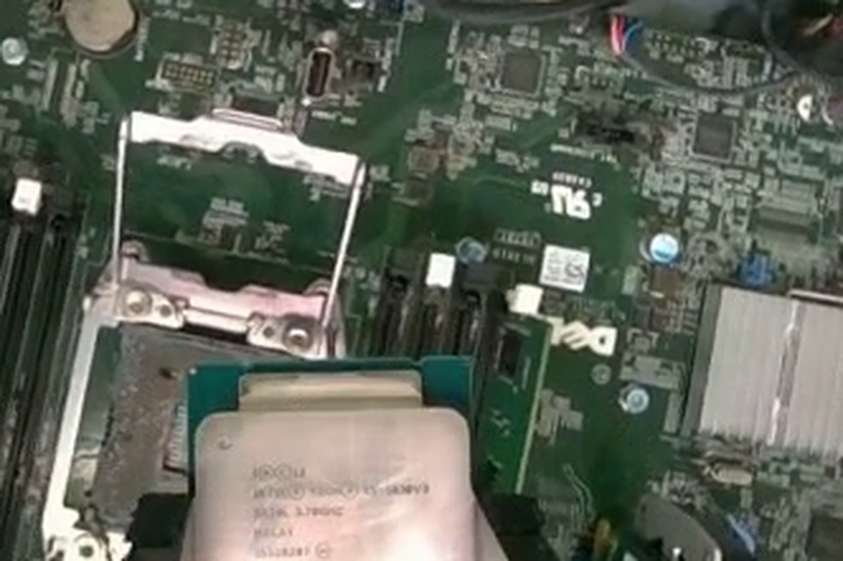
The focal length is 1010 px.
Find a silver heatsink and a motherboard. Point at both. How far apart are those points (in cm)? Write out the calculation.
Silver heatsink: pixel (783, 361), depth ~ 27.6 cm
Motherboard: pixel (704, 295), depth ~ 28.7 cm
Gap in the image plane ~ 2.4 cm
Depth gap = 28.7 - 27.6 = 1.1 cm
Distance = sqrt(gap in the image plane**2 + depth gap**2) = sqrt(2.4**2 + 1.1**2) = 2.6 cm
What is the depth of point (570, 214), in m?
0.290
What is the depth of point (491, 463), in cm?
26.5
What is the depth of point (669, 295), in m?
0.285
